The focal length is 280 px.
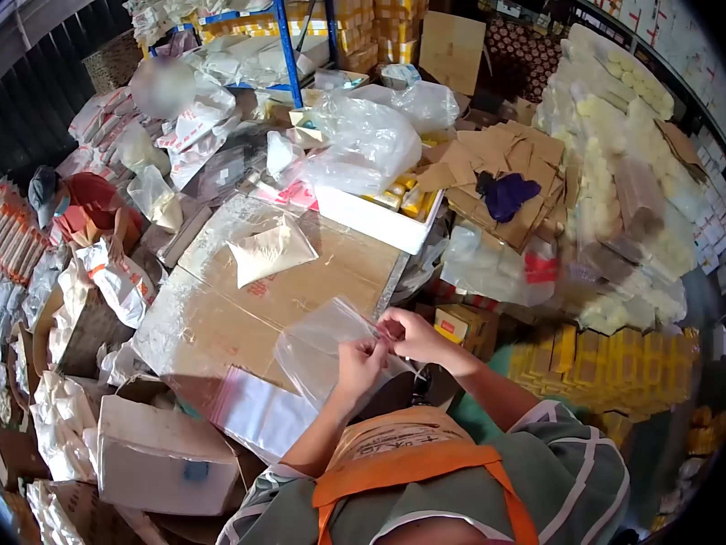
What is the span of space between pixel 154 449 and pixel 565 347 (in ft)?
5.990

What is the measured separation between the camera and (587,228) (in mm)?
820

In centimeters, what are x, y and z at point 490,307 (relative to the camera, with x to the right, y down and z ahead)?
(69.0, 19.5, 139.2)

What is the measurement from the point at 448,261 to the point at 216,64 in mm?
1742

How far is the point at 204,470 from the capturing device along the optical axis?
2.939 feet

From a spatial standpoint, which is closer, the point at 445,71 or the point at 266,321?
the point at 266,321

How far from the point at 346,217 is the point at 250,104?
1.231 m

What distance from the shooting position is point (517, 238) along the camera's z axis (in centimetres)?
90.3

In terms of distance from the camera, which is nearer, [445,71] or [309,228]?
[309,228]

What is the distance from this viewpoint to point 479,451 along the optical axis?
241mm

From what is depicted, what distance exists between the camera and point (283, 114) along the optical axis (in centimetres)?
137.8

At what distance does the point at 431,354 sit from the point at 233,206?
1110mm

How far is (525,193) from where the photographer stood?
96.1cm

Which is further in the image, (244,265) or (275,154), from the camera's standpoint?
(275,154)

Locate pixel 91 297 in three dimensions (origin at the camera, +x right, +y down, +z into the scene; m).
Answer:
(-1.489, 0.168, 0.984)

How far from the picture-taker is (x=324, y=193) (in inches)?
39.43

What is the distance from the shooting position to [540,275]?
1005 mm

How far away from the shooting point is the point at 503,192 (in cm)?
95.3

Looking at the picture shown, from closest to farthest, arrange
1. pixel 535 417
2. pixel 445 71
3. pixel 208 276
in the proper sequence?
pixel 535 417 → pixel 208 276 → pixel 445 71

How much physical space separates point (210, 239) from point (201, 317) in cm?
35.8

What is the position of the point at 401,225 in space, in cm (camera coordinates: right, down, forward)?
(14.0, -16.6, 98.5)

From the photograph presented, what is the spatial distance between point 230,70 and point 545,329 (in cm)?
240.4

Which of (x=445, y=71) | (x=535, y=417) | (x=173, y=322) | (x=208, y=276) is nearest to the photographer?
(x=535, y=417)
